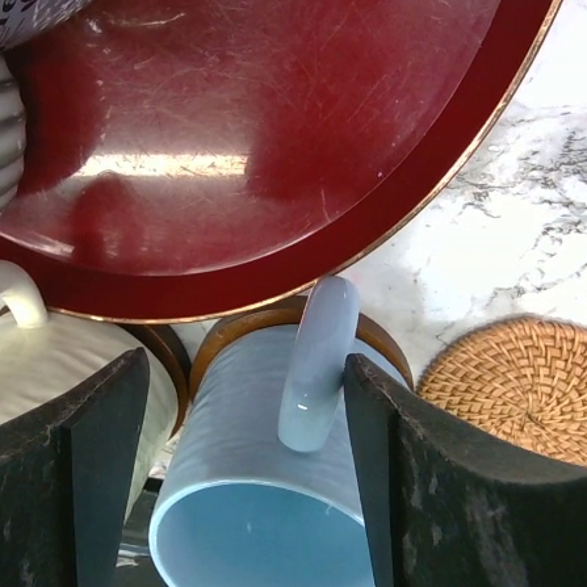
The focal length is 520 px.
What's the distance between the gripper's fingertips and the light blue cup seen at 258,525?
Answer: From the end effector fingertips to the light blue cup seen at 258,525 it is 0.118 m.
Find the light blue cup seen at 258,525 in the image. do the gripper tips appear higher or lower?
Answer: In the image, the gripper tips appear higher than the light blue cup seen at 258,525.
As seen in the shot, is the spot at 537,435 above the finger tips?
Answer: No.
